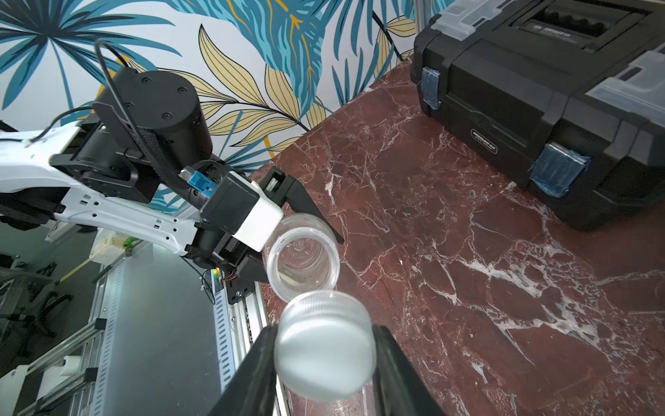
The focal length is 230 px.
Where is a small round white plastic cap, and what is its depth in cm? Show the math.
Position in the image: (324, 343)
Endpoints: (275, 346), (375, 346)
Size in pixels = 375 - 275 = 100 px
Real size ~ 3.5 cm
Depth = focal length * real size / size in pixels = 230 * 3.5 / 100 = 8.1 cm
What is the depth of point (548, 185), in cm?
33.4
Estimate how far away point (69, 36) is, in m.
0.45
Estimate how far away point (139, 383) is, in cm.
55.4
